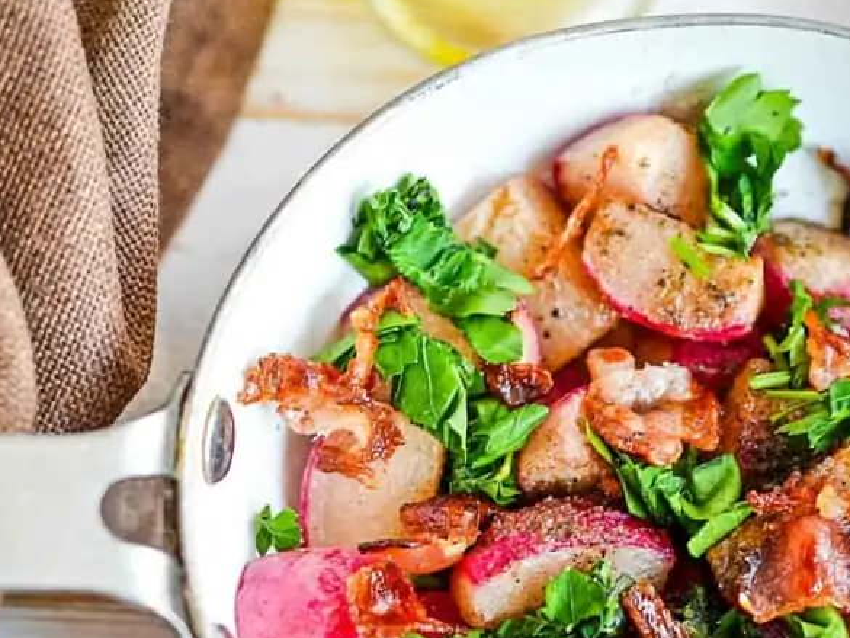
How far apart, point to point, are the chopped parsley located at (448, 406) and the halved radish located at (552, 552), in centimetres? Leave out the unit.
=> 3.4
Give me the depth of the halved radish located at (552, 552). Measure in centimetres. Leave out the unit.
=> 46.6
From this vantage point, how far off is the crispy bacon piece located at (820, 550), in centimetres? Leave out the unit.
=> 45.9
